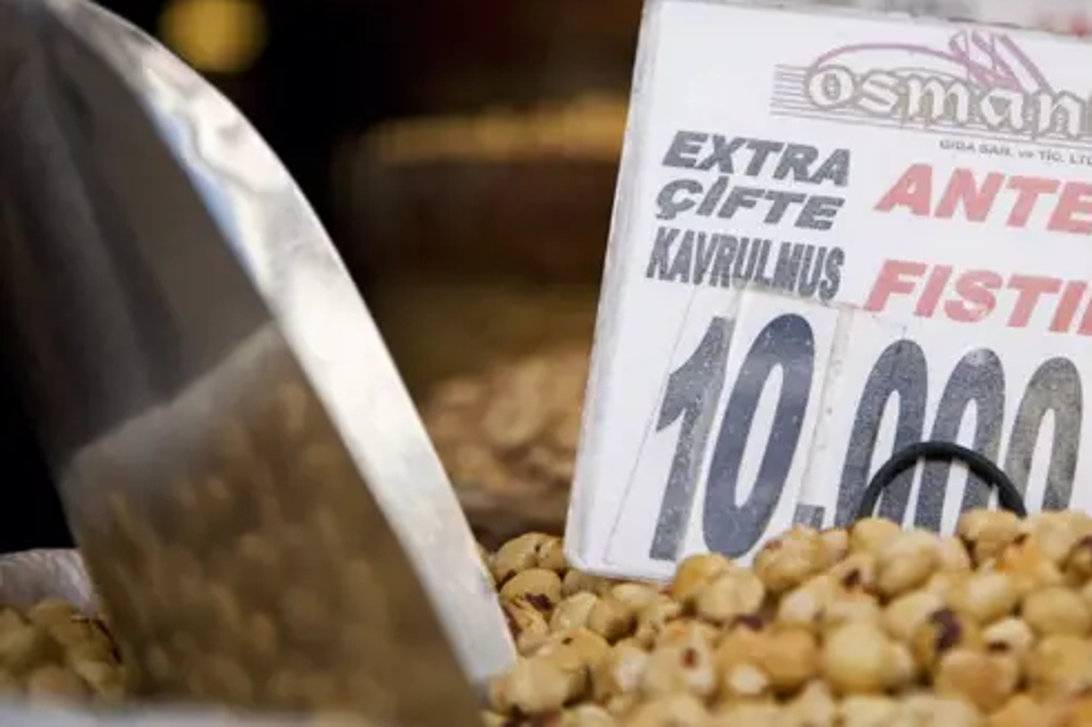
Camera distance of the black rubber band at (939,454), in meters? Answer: 0.631 m
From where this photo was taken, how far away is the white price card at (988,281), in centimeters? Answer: 64.0 cm
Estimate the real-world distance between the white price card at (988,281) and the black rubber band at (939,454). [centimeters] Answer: 4.5 cm
